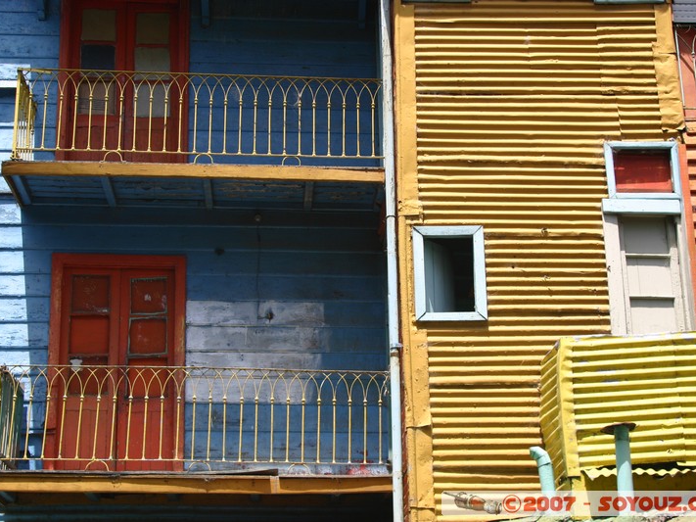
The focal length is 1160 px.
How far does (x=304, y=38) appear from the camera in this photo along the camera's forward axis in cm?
1391

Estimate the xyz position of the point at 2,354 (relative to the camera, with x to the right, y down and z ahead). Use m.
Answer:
(-3.70, 1.00, 12.45)

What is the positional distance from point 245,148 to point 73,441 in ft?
12.5

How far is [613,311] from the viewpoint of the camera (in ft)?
38.6

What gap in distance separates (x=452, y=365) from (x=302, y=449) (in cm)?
174

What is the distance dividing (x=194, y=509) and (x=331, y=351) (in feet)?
7.34

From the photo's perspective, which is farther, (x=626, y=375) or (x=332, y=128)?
(x=332, y=128)

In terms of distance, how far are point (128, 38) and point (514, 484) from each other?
22.4 ft

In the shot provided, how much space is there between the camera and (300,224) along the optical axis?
1320 centimetres

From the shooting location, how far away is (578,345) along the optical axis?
1023 cm

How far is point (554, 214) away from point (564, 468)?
310cm

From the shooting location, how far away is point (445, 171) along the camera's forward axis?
12.2m

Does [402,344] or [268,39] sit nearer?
[402,344]

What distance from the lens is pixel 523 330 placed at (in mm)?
11638

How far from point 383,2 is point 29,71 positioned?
401cm

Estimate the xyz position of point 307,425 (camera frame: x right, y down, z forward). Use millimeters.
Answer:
(-432, 1771, 12508)

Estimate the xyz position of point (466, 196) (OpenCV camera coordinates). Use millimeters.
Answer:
(1230, -671, 12061)

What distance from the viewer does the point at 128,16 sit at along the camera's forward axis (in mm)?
13808

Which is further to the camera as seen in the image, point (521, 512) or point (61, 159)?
point (61, 159)

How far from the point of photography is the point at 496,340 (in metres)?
11.6

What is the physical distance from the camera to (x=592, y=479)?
983 centimetres
